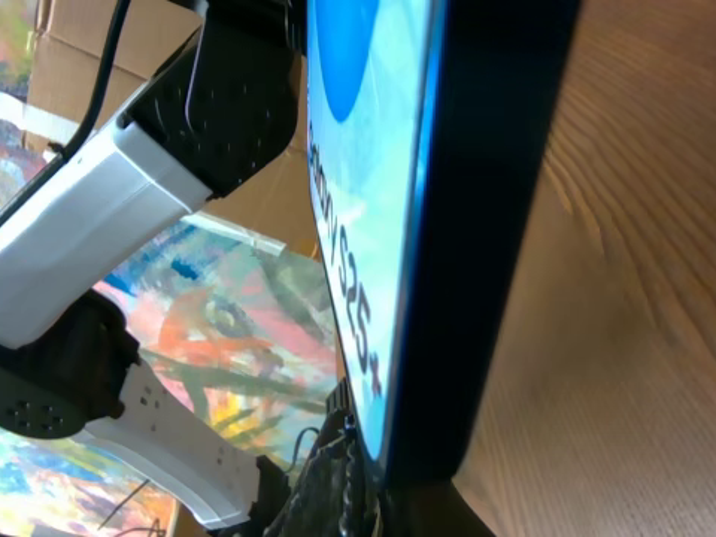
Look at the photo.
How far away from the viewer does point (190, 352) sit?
121.5 centimeters
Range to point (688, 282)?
31.1 centimeters
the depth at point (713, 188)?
31.8 centimeters
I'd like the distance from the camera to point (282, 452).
150.3 centimeters
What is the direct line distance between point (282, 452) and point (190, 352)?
49.8 centimeters
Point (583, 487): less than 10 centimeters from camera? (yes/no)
no
